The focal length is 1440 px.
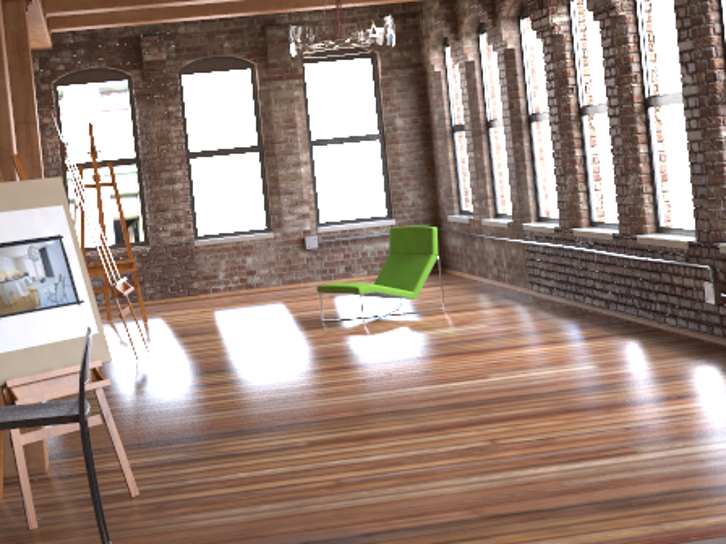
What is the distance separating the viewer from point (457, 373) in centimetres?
971

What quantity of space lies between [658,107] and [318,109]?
701 cm

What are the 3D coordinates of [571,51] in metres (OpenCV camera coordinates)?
(1.81, -1.93, 12.51)

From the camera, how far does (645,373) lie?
29.6 ft

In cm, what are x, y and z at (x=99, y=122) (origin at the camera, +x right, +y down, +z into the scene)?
(-312, -177, 1681)

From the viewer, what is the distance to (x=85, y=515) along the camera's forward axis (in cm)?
663

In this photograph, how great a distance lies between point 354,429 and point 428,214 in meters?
9.54

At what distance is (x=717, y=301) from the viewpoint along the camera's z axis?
9.82 metres

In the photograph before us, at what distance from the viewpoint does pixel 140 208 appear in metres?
16.9

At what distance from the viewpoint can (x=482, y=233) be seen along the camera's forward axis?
51.2 feet

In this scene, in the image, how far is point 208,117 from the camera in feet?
55.9

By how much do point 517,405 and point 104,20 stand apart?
804 cm

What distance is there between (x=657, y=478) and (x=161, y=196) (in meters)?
11.2

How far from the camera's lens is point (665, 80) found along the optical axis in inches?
424

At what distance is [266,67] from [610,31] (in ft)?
21.4

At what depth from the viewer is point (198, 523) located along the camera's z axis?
6288 millimetres

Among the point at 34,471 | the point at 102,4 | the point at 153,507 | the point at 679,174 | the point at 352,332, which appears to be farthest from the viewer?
the point at 102,4

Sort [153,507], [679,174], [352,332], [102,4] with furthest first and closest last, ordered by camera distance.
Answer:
[102,4] > [352,332] > [679,174] > [153,507]

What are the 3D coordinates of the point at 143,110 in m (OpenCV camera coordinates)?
(-2.59, -1.90, 16.74)

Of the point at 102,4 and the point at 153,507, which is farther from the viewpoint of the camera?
the point at 102,4

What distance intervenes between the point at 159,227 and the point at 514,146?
4.80 metres

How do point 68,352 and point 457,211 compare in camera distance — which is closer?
point 68,352

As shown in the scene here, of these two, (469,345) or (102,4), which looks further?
(102,4)
